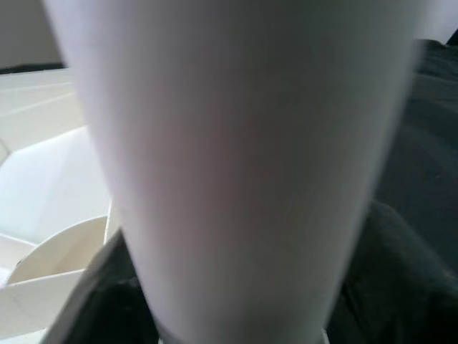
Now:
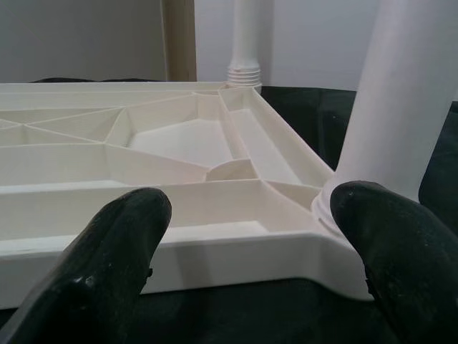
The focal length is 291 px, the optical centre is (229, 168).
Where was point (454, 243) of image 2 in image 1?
on the gripper
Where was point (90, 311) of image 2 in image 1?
on the gripper
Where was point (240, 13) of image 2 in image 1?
out of view
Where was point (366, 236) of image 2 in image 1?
on the gripper
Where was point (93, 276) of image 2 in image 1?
on the gripper
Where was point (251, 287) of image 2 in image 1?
out of view
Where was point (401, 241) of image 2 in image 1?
on the gripper
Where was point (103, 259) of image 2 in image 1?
on the gripper
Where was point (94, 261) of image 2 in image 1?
on the gripper
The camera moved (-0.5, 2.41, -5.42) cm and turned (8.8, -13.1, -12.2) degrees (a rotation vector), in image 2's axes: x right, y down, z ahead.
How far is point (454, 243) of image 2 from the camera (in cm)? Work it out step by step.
Same point in image 1: it moves with the camera, so can't triangulate
Depth ≈ 6.4 cm
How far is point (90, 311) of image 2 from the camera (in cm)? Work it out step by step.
Same point in image 1: it moves with the camera, so can't triangulate
Depth ≈ 5.6 cm
